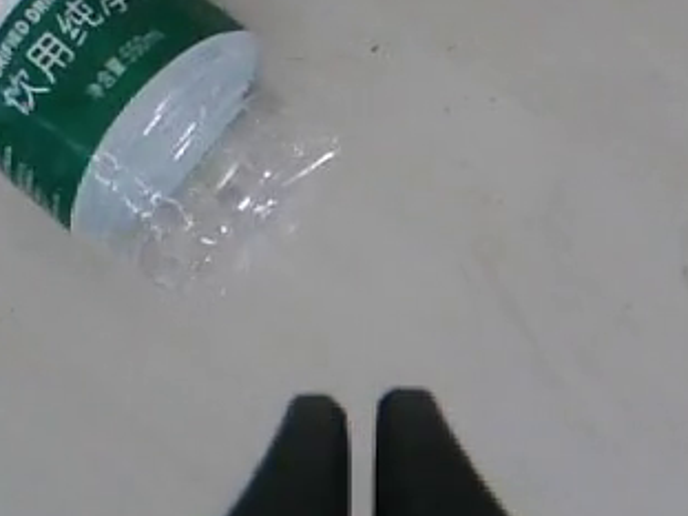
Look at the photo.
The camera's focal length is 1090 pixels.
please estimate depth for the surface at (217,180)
about 29.7 cm

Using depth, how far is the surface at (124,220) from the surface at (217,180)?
about 4.0 cm

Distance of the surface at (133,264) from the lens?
about 30.1 cm

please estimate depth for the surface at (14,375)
about 30.6 cm

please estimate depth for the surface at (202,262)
about 29.7 cm

